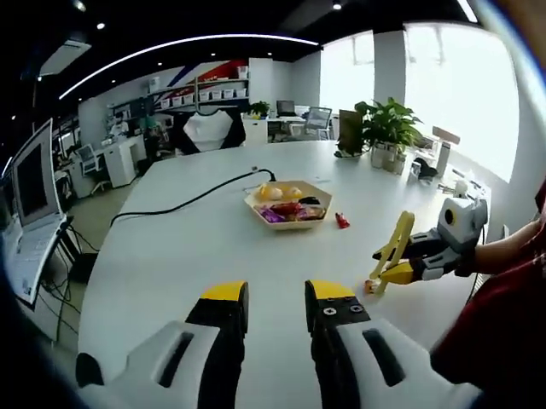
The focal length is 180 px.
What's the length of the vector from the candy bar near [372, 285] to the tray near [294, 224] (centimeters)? 19.4 cm.
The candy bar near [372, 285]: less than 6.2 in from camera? No.
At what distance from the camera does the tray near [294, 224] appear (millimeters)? 363 mm.
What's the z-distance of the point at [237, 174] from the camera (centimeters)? 65.5 cm.
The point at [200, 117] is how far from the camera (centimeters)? 98.0 cm.
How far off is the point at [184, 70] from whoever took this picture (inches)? 133.7 in.
